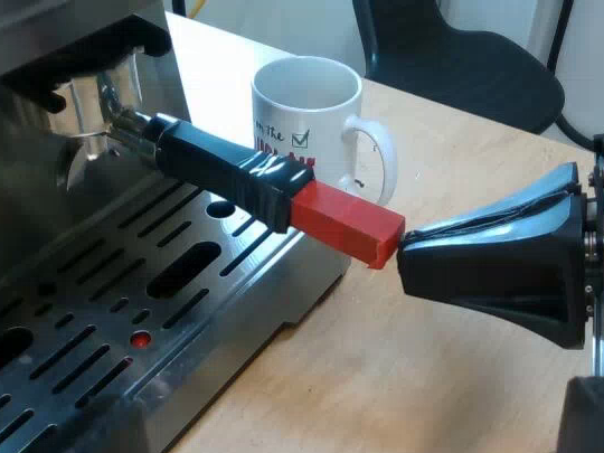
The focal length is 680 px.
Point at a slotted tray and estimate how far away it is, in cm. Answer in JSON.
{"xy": [135, 336], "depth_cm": 36.2}
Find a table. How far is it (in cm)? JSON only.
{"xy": [415, 414], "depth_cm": 40.1}
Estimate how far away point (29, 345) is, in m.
0.36
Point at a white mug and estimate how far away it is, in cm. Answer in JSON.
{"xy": [310, 118], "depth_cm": 46.6}
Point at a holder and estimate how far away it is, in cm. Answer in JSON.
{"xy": [107, 126], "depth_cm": 32.0}
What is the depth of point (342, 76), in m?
0.51
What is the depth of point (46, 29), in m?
0.21
